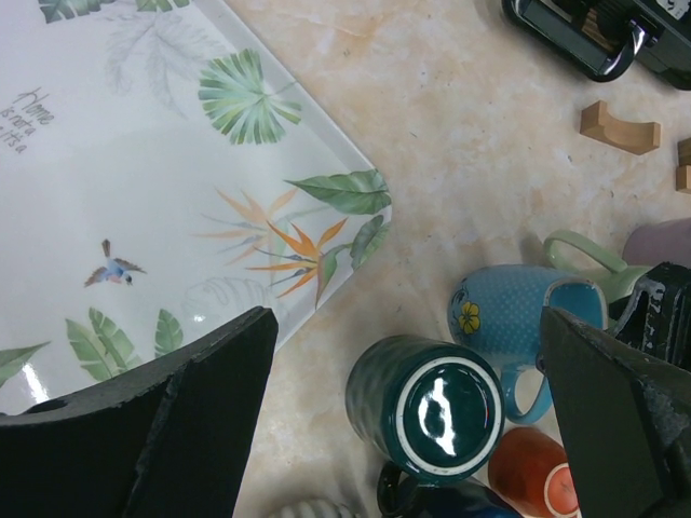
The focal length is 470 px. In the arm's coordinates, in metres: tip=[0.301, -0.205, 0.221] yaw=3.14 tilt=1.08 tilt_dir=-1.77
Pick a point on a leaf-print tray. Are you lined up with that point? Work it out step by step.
Leaf-print tray: pixel (103, 162)
Spot straight below the gripper: (310, 332)
Offset right in the picture ≈ -0.140 m
Offset up in the picture ≈ 0.107 m
Picture right, in the arm's axes = (cos(yaw), sin(yaw)) = (cos(3.14), sin(3.14)) = (-1.000, 0.002)
Picture up, in the arm's axes = (-sin(yaw), cos(yaw)) = (-0.002, -1.000)
Move = offset right * picture right + offset up * picture up = -0.140 * (-1.000, 0.002) + 0.107 * (-0.002, -1.000) = (0.140, -0.107) m
New position = tip + move = (0.301, -0.205) + (0.140, -0.107) = (0.441, -0.312) m
Length of the move = sqrt(0.140^2 + (-0.107)^2) = 0.176 m
Lined up (within 0.02 m)? 0.176 >= 0.02, so no
